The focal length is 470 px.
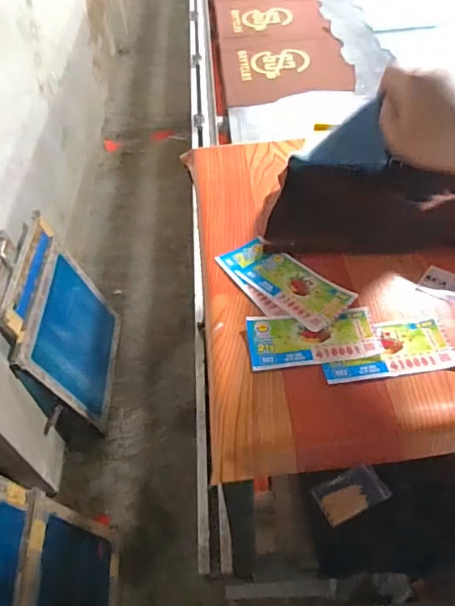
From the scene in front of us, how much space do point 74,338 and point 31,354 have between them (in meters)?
0.26

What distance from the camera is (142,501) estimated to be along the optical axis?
5.310ft

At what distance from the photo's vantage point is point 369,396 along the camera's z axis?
40.8cm

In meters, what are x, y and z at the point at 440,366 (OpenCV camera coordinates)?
(0.195, 0.058, 0.421)

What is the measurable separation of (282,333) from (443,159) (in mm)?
206

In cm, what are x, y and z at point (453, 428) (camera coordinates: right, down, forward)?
(19.0, 10.5, 38.3)

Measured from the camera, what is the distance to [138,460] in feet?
5.49

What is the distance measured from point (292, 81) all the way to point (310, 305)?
1672 mm

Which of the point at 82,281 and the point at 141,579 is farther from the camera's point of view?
the point at 82,281

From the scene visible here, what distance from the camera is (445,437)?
38.3cm

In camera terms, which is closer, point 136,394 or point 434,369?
point 434,369

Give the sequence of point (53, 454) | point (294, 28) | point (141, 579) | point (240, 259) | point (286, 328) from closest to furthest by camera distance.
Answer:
point (286, 328)
point (240, 259)
point (141, 579)
point (53, 454)
point (294, 28)

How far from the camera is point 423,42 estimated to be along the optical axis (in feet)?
7.17

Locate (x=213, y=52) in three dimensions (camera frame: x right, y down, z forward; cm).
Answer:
(-5.6, -105.3, 210.9)

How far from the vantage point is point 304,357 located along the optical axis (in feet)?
1.44

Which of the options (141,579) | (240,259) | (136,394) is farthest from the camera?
(136,394)

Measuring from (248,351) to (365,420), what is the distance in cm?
12.5

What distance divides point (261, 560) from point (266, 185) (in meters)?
0.58

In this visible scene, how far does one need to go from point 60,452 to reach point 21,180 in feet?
3.64

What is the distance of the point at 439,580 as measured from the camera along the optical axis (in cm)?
126.8

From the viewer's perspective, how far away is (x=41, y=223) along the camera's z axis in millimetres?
1837

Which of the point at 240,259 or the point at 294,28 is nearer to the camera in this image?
the point at 240,259

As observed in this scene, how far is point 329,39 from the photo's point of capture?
209.2 cm
